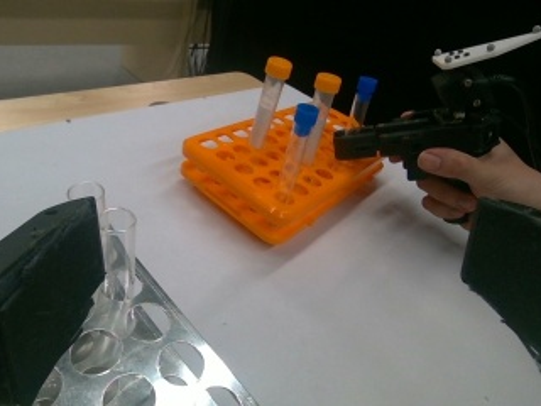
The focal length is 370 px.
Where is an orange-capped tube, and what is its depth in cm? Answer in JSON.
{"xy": [279, 66], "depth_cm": 30.1}
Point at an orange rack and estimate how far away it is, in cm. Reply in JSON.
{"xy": [232, 171], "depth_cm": 30.8}
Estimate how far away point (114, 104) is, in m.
0.494
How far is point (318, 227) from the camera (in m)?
0.360
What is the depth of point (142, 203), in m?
0.324
